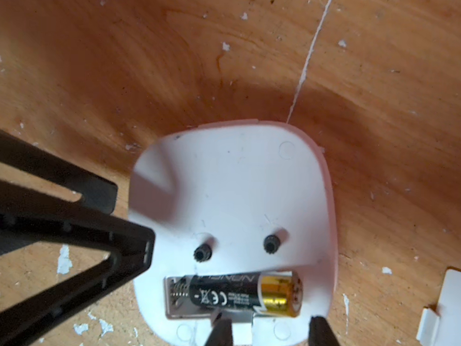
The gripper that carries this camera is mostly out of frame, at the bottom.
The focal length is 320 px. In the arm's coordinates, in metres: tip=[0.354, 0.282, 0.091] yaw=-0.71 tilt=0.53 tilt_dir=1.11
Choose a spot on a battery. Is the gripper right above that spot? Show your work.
Battery: at (267, 293)
Spot straight below the gripper: (283, 304)
Error right in the picture: about -0.006 m
Error up in the picture: about 0.003 m
Picture right, in the arm's axes = (cos(yaw), sin(yaw)) = (cos(-0.71), sin(-0.71)) = (0.758, -0.652)
Picture up, in the arm's axes = (-sin(yaw), cos(yaw)) = (0.652, 0.758)
Move = error right * picture right + error up * picture up = -0.006 * (0.758, -0.652) + 0.003 * (0.652, 0.758) = (-0.003, 0.006) m
New position = tip + move = (0.354, 0.282) + (-0.003, 0.006) = (0.351, 0.288) m
Length of the move = sqrt((-0.003)^2 + 0.006^2) = 0.007 m
Lined up (within 0.02 m)? 0.007 < 0.02, so yes
